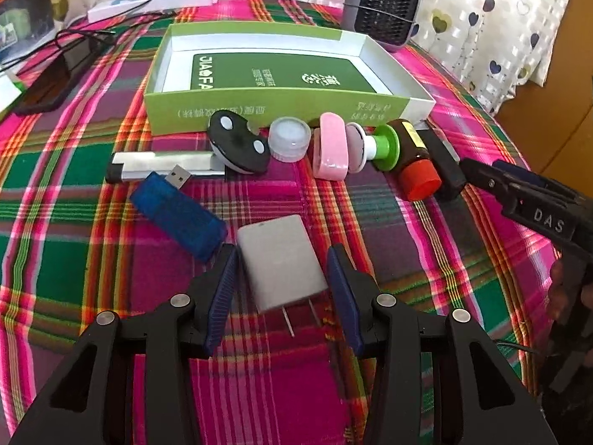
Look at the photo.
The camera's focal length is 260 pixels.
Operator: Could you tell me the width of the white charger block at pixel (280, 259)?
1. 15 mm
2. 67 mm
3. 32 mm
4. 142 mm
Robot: 3.
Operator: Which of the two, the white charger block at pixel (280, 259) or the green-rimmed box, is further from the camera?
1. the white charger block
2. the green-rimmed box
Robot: 2.
